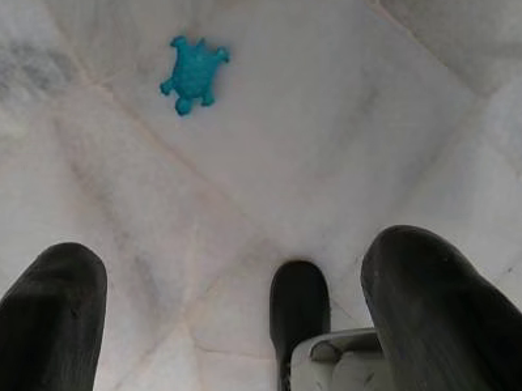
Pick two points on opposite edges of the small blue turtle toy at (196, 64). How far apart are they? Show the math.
Real size ≈ 9.3 cm
Opposite edges: (184, 115), (203, 37)
Size in the image = √((203 − 184)² + (115 − 37)²) = 80 px
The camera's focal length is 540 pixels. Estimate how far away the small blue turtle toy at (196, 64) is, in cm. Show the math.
Distance = focal length × real size ÷ size in the image = 540 × 9.3 ÷ 80 = 62.8 cm
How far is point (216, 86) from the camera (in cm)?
63.9
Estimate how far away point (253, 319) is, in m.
0.645
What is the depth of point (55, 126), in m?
0.660
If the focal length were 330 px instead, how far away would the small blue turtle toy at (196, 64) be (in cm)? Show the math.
Distance = focal length × real size ÷ size in the image = 330 × 9.3 ÷ 80 = 38.4 cm
